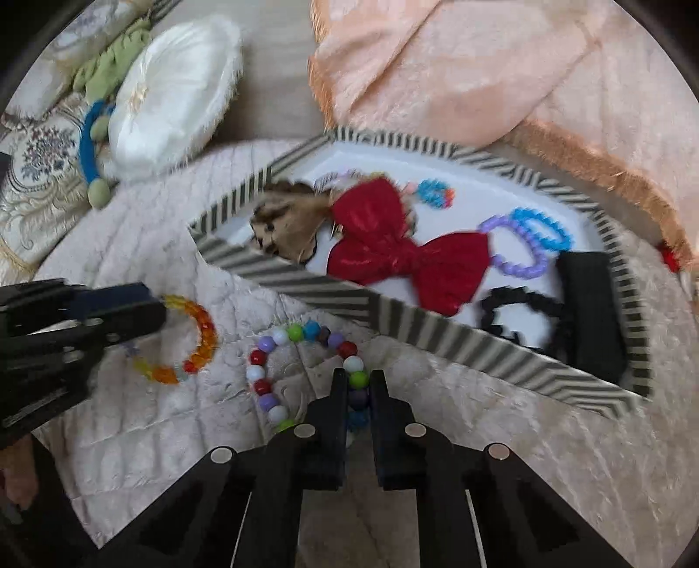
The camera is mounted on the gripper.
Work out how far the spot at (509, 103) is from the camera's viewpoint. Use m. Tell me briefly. 0.217 m, roughly.
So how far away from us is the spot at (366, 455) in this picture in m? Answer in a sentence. I'd say 0.113 m.
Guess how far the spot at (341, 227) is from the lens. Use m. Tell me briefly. Roughly 0.175 m from the viewpoint.
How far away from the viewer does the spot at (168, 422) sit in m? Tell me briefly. Somewhere near 0.119 m.
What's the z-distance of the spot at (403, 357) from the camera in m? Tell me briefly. About 0.144 m.
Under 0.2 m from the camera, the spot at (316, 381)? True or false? True
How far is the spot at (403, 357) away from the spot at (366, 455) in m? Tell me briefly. Close to 0.057 m.
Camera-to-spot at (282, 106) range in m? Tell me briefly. Somewhere near 0.389 m.
